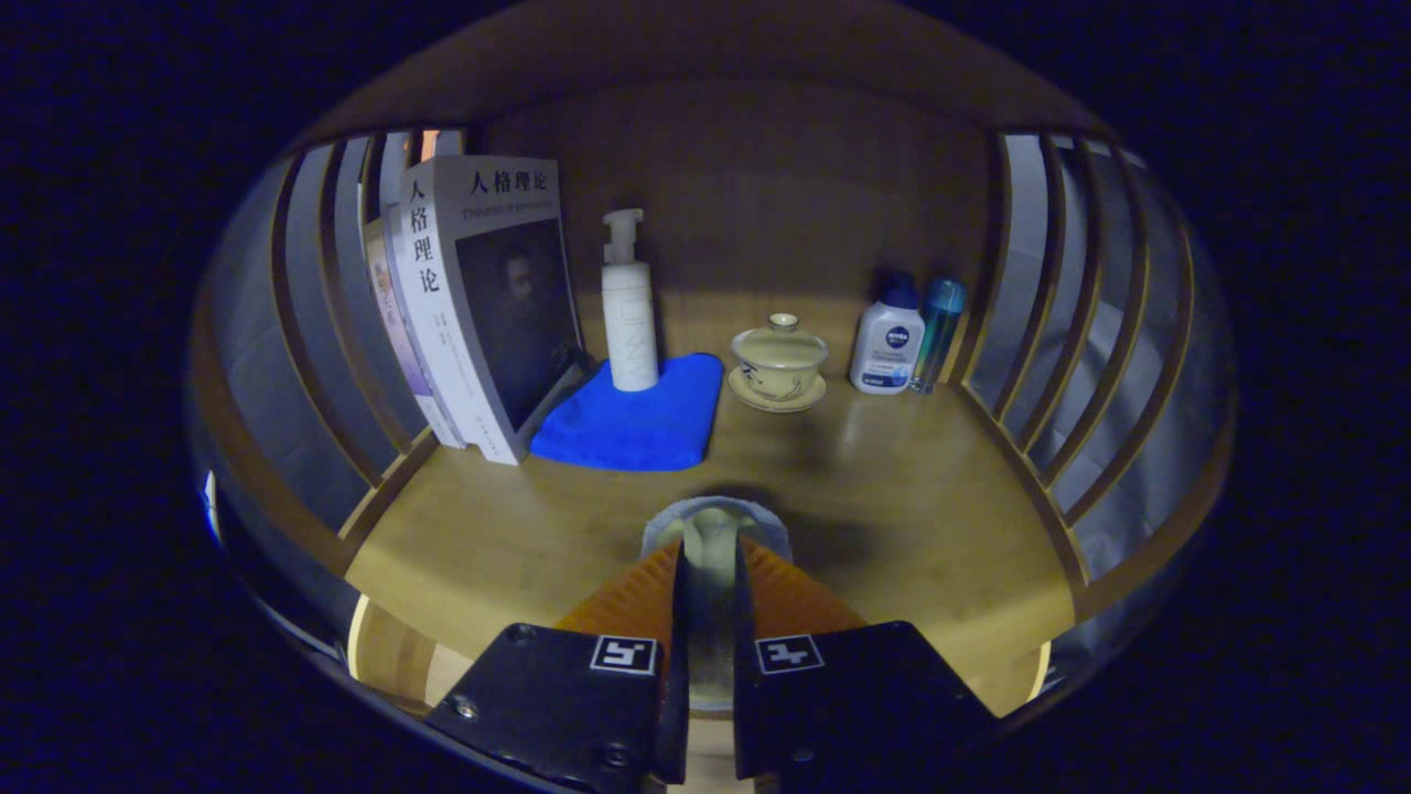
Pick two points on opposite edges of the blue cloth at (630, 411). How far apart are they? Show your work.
Actual size ≈ 12.7 cm
Opposite edges: (551, 411), (713, 411)
Size in the image = 713 - 551 = 162 px
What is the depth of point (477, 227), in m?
0.167
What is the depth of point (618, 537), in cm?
18.9
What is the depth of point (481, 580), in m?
0.148
